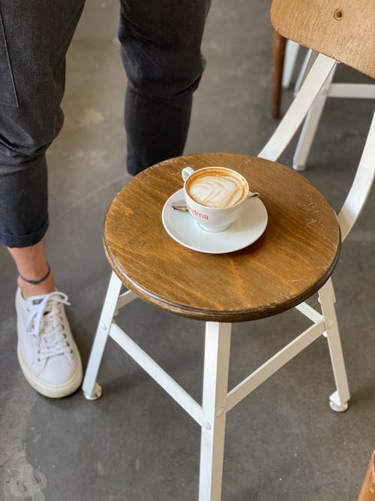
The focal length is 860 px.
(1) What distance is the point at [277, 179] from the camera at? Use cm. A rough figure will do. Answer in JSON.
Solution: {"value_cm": 135}
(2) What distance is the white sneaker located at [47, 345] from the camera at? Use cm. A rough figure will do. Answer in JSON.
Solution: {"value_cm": 164}
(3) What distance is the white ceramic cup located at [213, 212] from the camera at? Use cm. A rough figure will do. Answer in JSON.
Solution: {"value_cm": 120}
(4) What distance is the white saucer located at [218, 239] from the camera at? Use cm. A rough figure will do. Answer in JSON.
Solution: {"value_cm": 123}
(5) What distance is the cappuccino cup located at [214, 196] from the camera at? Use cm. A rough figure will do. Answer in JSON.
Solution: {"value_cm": 123}
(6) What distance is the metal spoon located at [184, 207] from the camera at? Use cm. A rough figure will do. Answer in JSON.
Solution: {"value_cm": 127}
